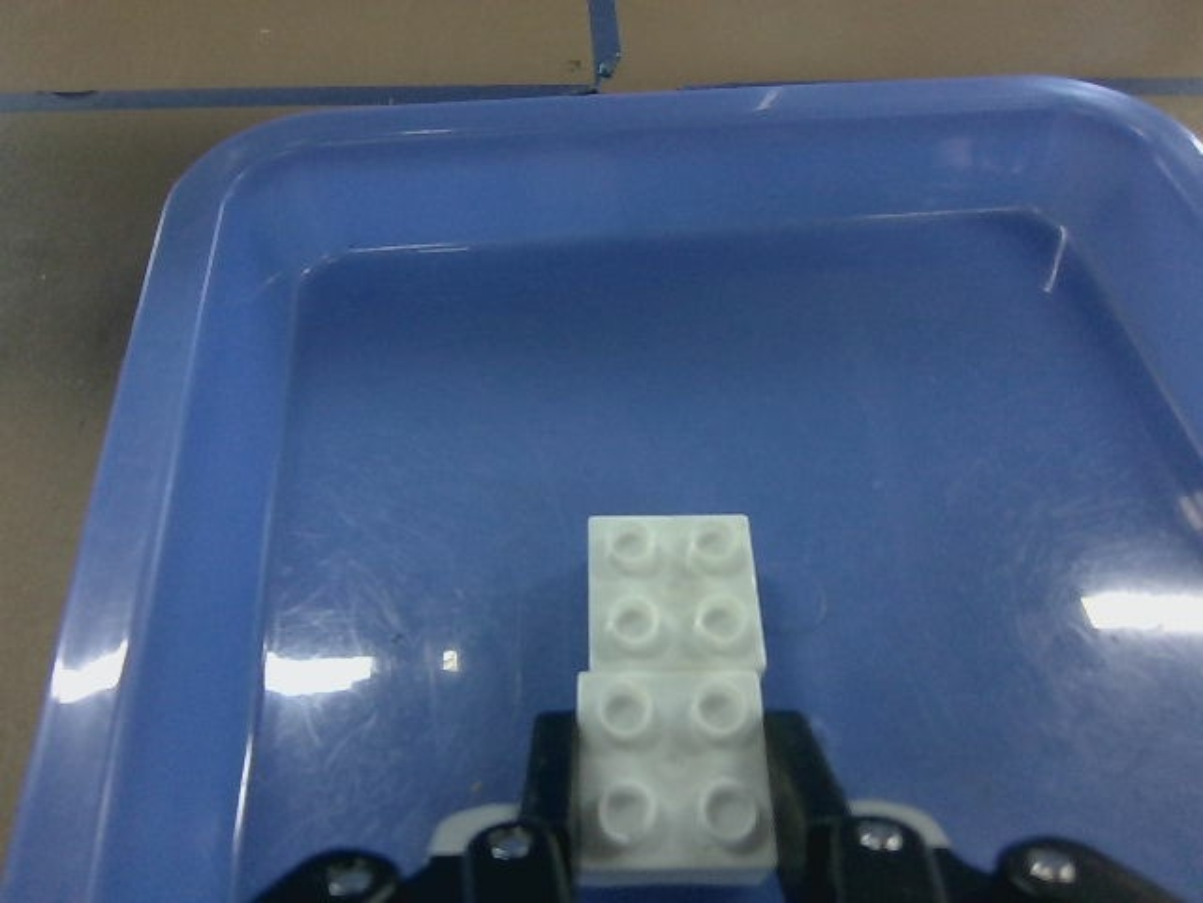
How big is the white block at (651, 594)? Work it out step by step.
Real size ≈ 3.2 cm
Edge pixels: (589, 594), (756, 594)
Apparent size = 756 - 589 = 167 px
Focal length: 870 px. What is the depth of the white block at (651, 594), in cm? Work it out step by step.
Depth = focal length * real size / apparent size = 870 * 3.2 / 167 = 16.7 cm
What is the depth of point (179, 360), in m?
0.185
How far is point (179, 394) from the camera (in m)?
0.180
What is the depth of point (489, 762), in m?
0.167
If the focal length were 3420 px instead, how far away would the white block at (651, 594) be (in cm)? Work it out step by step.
Depth = focal length * real size / apparent size = 3420 * 3.2 / 167 = 65.5 cm
